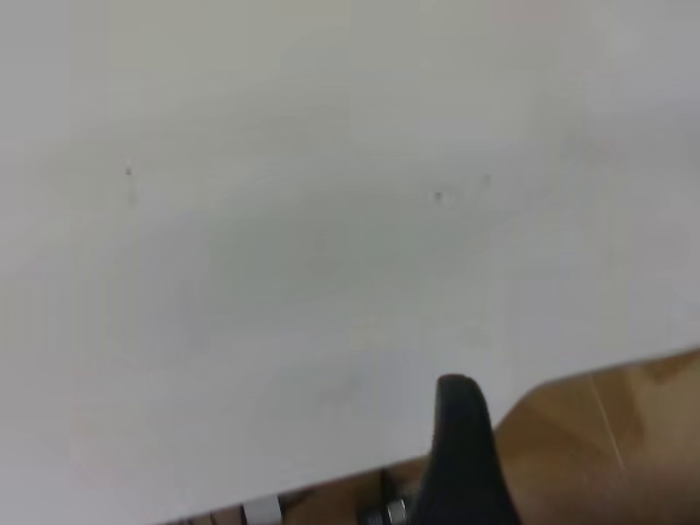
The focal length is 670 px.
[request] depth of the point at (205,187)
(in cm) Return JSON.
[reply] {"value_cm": 46.6}
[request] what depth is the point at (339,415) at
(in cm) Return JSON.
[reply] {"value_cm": 41.7}
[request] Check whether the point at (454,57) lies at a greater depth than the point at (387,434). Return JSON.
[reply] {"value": true}
